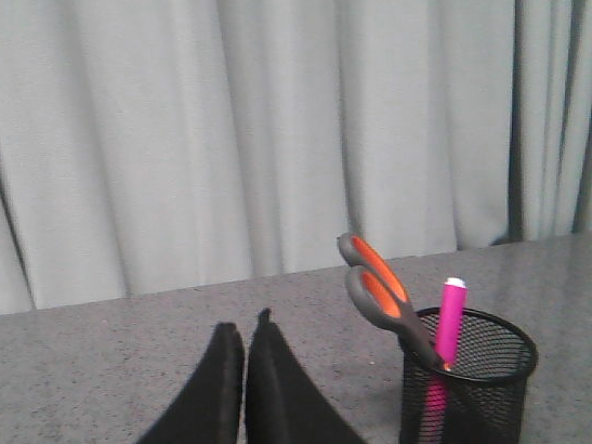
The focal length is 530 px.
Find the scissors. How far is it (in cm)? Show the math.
Pixel: (377, 290)
Edges: (338, 237), (428, 365)
Size in the image = √((428 − 338)² + (365 − 237)²) = 156 px
True size ≈ 10.2 cm
Depth = focal length × true size / size in the image = 530 × 10.2 / 156 = 34.7 cm
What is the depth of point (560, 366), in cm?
49.1
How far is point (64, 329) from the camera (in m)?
0.586
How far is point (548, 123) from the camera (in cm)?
71.8
